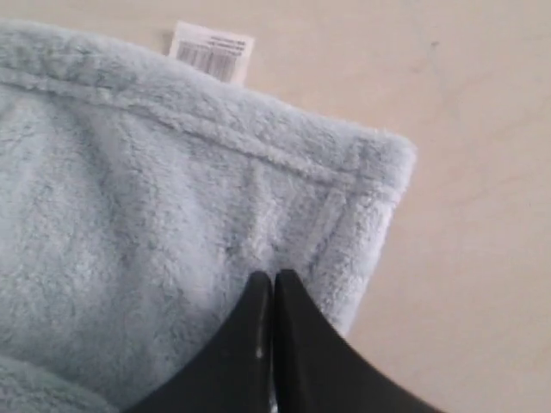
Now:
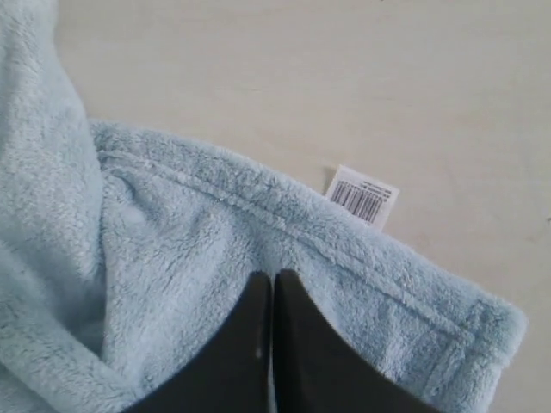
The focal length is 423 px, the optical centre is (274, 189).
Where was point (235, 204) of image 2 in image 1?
[48, 89]
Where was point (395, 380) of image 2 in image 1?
[272, 251]
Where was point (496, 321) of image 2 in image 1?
[378, 154]
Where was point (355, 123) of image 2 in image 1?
out of view
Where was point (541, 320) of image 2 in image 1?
[434, 147]
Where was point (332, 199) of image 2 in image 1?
[170, 56]
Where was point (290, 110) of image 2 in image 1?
out of view
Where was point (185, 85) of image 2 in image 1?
out of view
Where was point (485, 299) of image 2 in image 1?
[364, 135]
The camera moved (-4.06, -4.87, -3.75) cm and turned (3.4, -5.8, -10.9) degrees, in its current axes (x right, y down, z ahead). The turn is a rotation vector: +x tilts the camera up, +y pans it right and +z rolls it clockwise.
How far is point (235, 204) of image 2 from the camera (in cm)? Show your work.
In image 1: (48, 89)
Lens distortion: small
Corrected for the turn = (48, 89) rotated by (-3.4, 5.8, 10.9) degrees = (122, 84)
Shift in y = 84 − 204 = -120 px
Pixels from centre = 84 − 189 = -105 px
Depth = (focal length × move down − pixels from centre × move ahead) / shift = (423 × (-4.87) − (-105) × (-3.75)) / (-120) = (-2060.01 − 393.75) / (-120) = -2453.76 / (-120) = 20.4 cm
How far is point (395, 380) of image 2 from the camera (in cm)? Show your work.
In image 1: (272, 251)
Lens distortion: small
Corrected for the turn = (272, 251) rotated by (-3.4, 5.8, 10.9) degrees = (301, 280)
Shift in y = 280 − 380 = -100 px
Pixels from centre = 280 − 189 = 91 px
Depth = (focal length × move down − pixels from centre × move ahead) / shift = (423 × (-4.87) − 91 × (-3.75)) / (-100) = (-2060.01 − (-341.25)) / (-100) = -1718.76 / (-100) = 17.2 cm
